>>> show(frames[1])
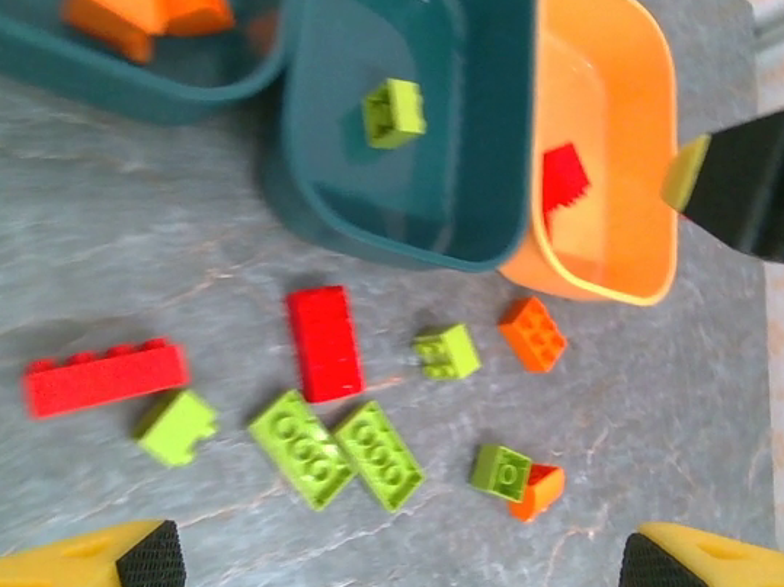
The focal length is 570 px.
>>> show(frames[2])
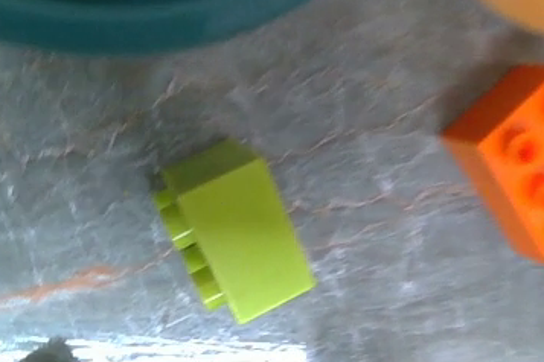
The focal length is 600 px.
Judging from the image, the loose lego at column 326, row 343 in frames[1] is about 6 centimeters long.
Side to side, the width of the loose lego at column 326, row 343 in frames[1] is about 3 centimeters.
